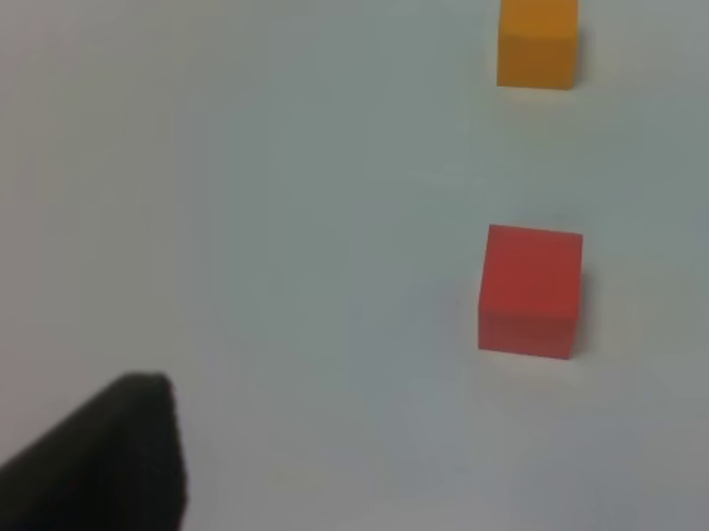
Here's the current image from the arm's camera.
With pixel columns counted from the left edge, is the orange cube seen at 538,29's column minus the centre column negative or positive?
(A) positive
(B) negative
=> (A)
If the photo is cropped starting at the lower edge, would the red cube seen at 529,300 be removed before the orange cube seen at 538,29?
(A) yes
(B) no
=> (A)
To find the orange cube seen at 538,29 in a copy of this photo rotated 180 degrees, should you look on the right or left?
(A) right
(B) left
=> (B)
